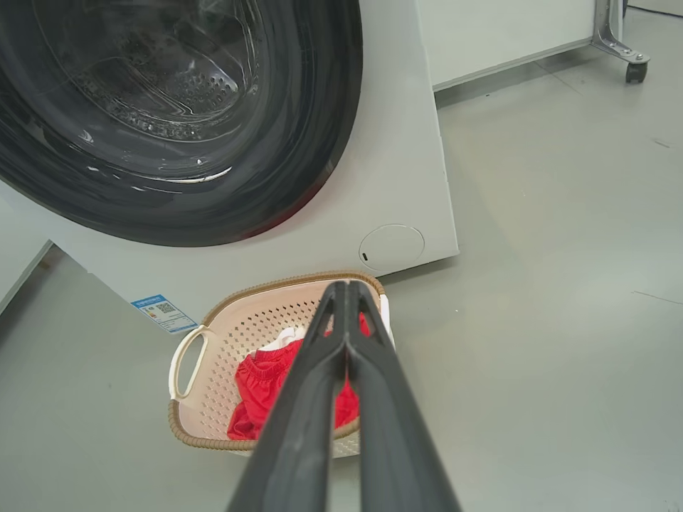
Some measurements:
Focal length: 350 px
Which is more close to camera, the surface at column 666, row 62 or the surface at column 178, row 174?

surface at column 178, row 174

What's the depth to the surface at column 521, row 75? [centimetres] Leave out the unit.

107.0

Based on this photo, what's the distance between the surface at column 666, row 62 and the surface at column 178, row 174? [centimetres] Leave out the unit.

117.9

